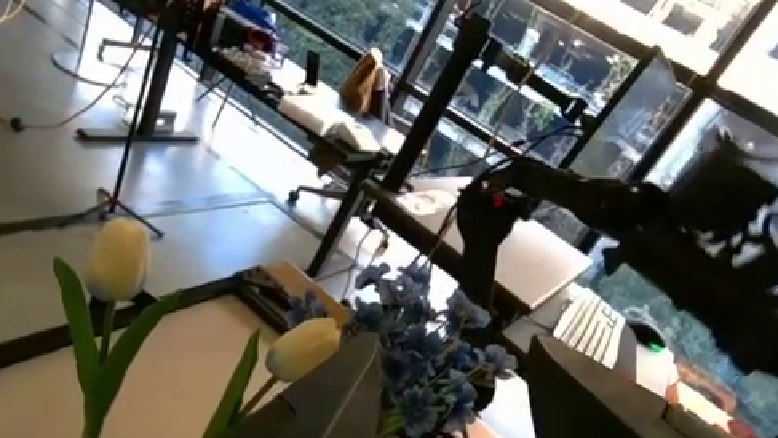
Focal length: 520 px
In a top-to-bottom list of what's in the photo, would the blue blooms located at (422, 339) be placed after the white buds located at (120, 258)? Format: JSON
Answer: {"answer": "yes"}
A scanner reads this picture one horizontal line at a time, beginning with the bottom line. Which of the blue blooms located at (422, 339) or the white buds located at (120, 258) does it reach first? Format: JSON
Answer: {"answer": "the blue blooms"}
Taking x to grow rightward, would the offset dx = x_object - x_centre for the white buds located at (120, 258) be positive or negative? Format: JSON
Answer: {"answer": "negative"}
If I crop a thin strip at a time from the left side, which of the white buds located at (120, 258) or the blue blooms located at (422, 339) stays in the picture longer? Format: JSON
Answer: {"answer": "the blue blooms"}
